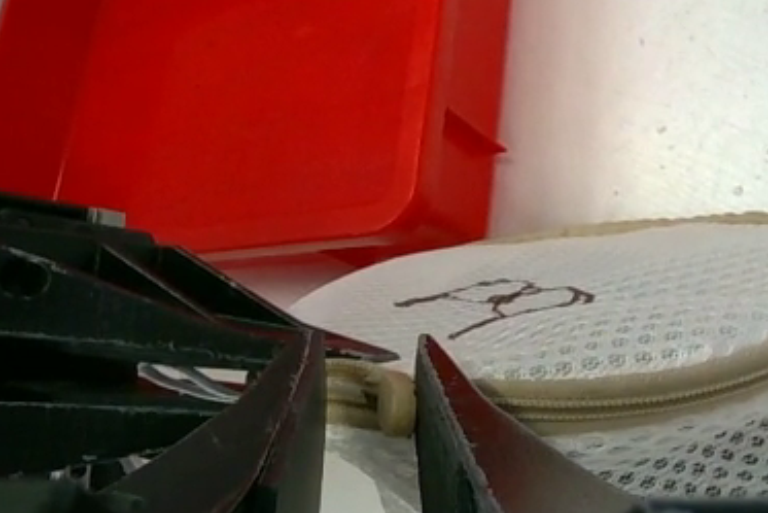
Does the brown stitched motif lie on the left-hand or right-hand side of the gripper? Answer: Right.
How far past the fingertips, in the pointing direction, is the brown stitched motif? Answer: 3.7 cm.
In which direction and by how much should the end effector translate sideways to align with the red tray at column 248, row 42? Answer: Left: 8.1 cm.
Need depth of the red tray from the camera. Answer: 53.0 cm.
